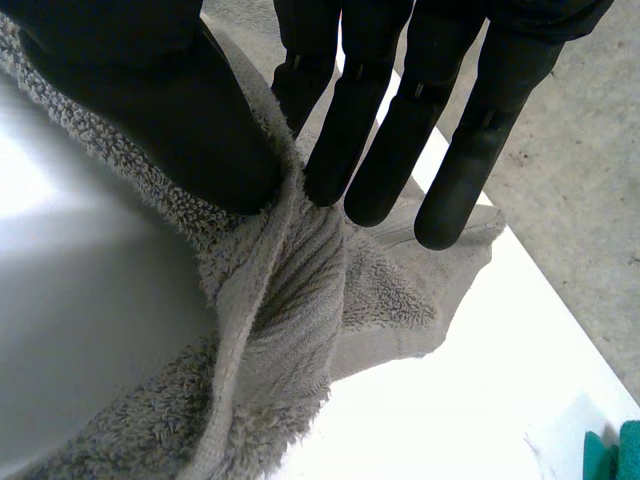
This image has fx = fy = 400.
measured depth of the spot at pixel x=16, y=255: 4.7 in
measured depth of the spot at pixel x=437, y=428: 8.3 in
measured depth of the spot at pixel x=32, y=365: 4.3 in
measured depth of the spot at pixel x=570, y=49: 21.0 in
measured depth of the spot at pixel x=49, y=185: 5.3 in
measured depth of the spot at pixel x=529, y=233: 23.6 in
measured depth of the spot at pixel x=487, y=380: 10.9 in
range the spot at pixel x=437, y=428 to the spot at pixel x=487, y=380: 3.4 in
